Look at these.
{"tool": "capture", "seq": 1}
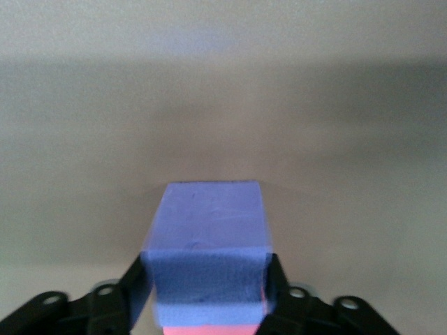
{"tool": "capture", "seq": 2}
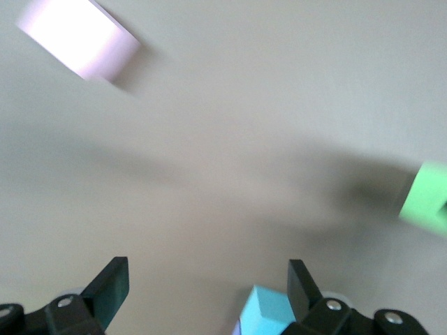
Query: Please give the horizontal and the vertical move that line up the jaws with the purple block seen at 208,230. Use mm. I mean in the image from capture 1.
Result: Just 2 mm right and 35 mm up.
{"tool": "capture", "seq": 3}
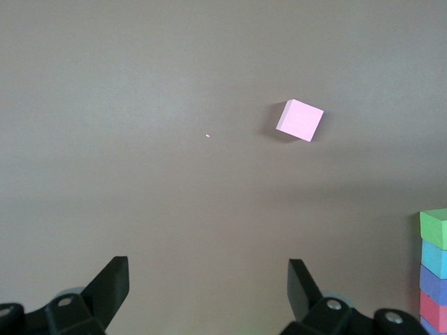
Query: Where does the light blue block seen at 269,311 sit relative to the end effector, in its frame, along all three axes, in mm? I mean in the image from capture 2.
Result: You'd move 66 mm right, 135 mm down and 171 mm forward.
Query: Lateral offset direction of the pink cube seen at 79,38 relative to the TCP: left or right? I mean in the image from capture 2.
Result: Left for the pink cube seen at 79,38.
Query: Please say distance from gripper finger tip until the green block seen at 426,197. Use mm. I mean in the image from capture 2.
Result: Close to 256 mm.
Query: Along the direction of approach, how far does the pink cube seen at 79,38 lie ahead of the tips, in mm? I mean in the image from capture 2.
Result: 97 mm more.
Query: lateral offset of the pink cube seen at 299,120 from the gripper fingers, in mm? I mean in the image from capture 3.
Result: I'd say 143 mm right.
